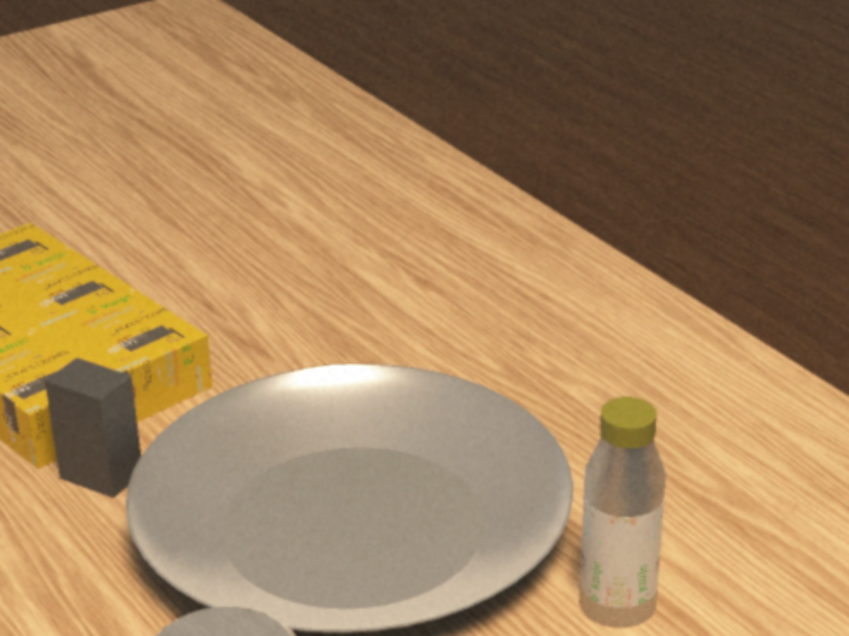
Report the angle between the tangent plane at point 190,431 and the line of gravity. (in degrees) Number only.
54
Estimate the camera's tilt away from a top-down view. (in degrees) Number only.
59
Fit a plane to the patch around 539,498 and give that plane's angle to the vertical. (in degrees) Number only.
60
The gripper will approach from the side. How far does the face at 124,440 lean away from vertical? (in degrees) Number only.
0
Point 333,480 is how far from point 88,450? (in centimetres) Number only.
14.9
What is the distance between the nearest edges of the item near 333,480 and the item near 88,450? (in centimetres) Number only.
1.2
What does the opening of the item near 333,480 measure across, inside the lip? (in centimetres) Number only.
25.9
